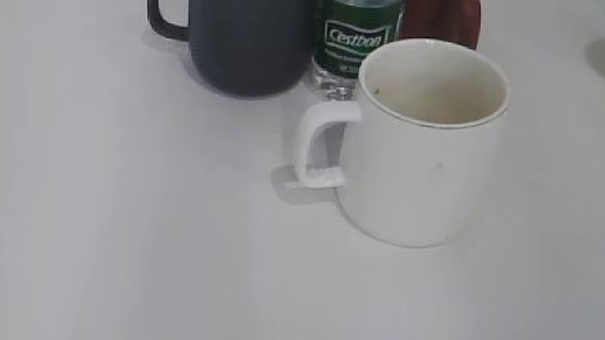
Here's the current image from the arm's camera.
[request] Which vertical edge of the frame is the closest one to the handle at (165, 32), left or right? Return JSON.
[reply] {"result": "left"}
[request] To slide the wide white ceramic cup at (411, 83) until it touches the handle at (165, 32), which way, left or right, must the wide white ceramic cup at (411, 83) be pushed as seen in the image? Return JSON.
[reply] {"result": "left"}
